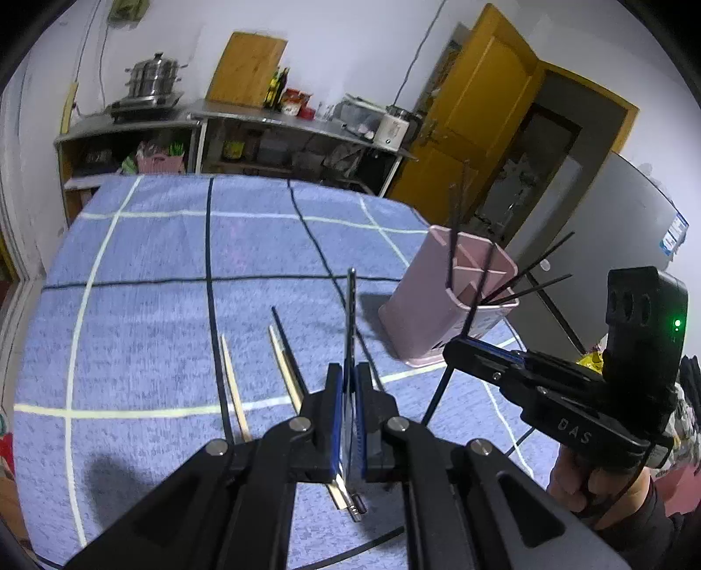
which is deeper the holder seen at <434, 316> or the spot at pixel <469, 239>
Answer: The spot at pixel <469, 239> is further.
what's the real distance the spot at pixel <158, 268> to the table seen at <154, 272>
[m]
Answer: About 0.01 metres, straight-line.
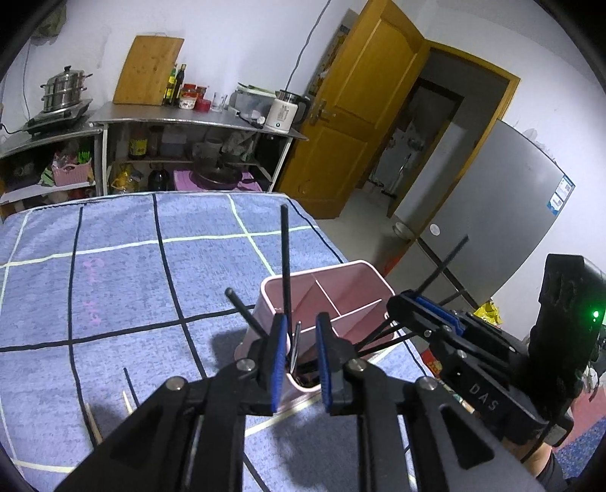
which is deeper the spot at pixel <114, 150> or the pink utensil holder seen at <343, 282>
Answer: The spot at pixel <114, 150> is further.
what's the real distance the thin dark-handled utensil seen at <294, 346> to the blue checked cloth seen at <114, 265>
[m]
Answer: About 0.30 metres, straight-line.
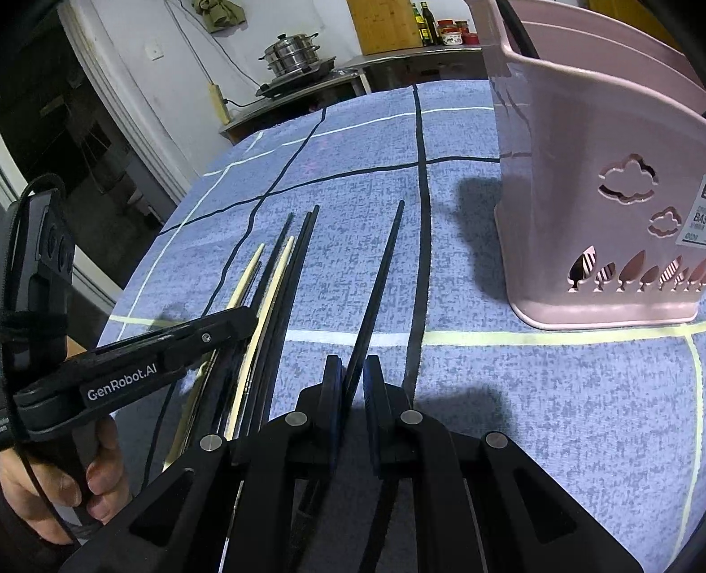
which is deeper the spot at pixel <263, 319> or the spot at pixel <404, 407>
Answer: The spot at pixel <263, 319> is further.
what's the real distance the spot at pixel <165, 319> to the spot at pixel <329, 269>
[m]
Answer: About 0.17 metres, straight-line.
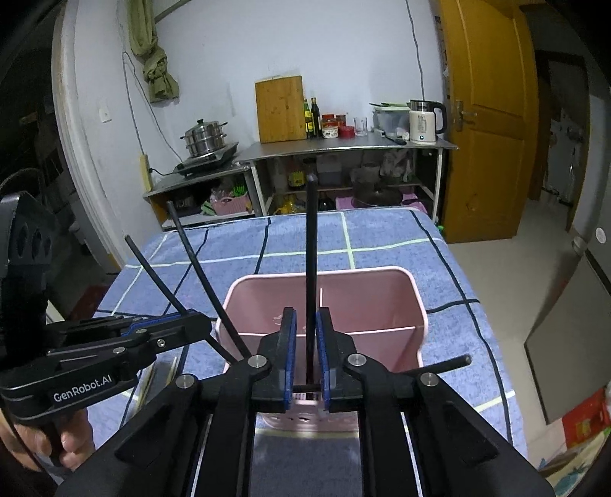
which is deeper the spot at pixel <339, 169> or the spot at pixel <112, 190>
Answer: The spot at pixel <339, 169> is further.
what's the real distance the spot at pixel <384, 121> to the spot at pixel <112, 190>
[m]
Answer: About 1.60 metres, straight-line.
